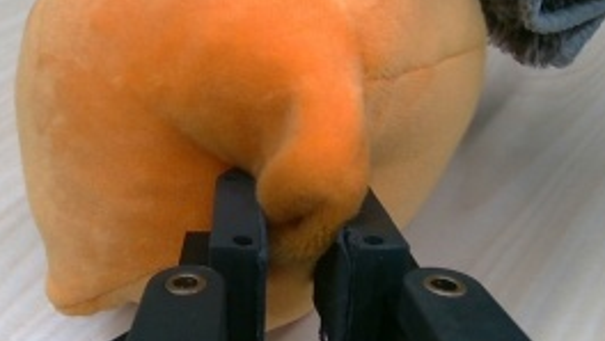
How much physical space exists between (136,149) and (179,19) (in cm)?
3.1

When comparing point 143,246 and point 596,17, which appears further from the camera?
point 596,17

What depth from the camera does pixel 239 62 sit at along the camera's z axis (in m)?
0.10

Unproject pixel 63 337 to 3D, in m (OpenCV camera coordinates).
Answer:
(-0.079, 0.055, 0.155)

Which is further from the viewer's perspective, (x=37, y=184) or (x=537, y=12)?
(x=537, y=12)

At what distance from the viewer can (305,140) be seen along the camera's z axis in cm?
8.4

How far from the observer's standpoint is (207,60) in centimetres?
10.3

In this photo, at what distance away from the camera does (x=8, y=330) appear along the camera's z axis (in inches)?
6.09

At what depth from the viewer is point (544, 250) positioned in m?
0.18

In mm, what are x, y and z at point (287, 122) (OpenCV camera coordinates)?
(-3, -8, 87)

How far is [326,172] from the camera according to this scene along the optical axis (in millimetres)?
83

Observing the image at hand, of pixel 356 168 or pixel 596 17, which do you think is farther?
pixel 596 17

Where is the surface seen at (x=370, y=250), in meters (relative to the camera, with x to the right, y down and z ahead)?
(0.010, 0.013, 0.079)

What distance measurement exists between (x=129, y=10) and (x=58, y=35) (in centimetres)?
1.5

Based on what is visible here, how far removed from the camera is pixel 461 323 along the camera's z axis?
0.07 m

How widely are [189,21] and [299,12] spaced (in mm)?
23

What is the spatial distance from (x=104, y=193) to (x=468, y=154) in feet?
0.50

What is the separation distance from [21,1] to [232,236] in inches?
11.48

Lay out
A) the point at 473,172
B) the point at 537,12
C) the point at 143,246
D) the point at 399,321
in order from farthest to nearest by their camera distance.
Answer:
the point at 473,172 > the point at 537,12 > the point at 143,246 > the point at 399,321

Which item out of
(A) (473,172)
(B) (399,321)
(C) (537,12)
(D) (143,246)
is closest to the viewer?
(B) (399,321)

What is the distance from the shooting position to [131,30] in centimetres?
10.2

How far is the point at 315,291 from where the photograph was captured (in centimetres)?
9.6

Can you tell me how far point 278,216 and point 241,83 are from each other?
2.5cm
